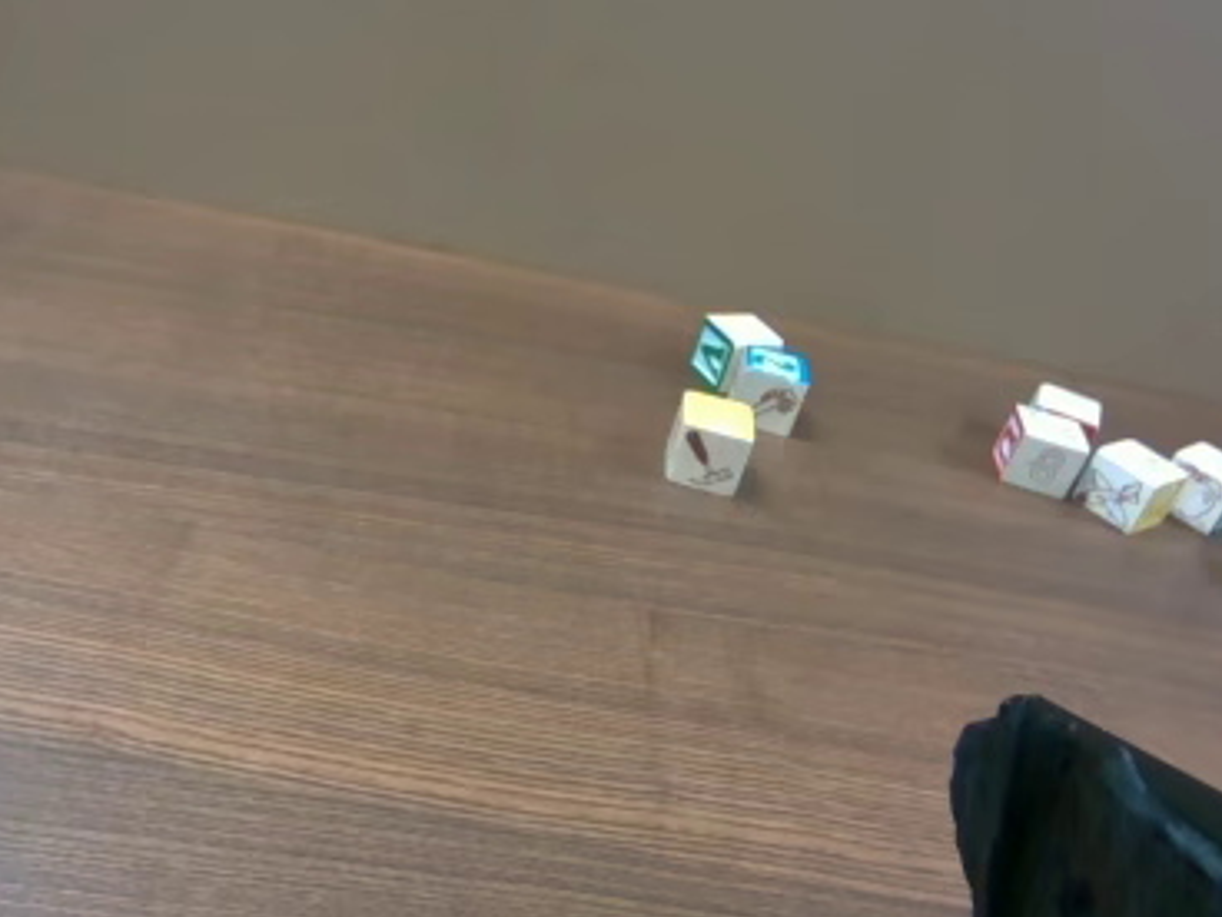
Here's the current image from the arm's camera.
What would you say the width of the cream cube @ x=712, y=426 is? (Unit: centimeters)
3.3

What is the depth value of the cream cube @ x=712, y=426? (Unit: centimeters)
45.3

